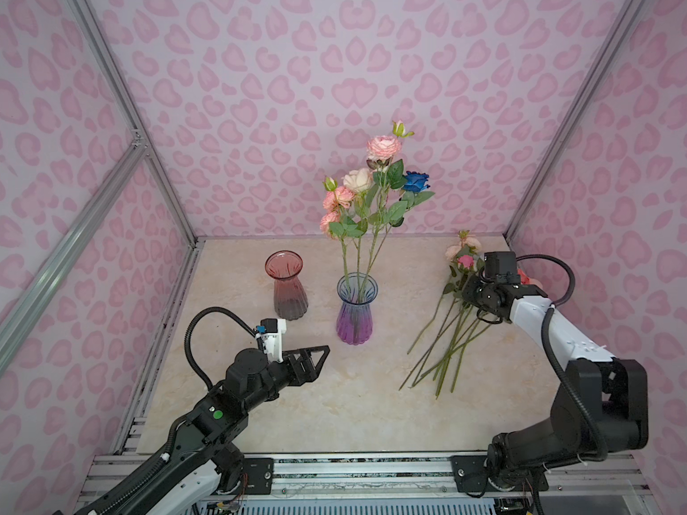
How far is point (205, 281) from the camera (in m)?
1.119
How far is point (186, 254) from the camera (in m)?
1.253
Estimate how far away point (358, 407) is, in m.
0.851
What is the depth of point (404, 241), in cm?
122.8
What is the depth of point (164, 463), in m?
0.493
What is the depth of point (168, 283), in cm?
113.6
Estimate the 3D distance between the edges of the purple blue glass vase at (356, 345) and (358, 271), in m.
0.236
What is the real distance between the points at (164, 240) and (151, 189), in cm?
16.8
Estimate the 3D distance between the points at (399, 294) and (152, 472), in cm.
78.7
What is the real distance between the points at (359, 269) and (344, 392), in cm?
32.7
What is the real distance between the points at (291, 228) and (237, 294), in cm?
32.7
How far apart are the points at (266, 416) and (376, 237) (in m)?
0.524
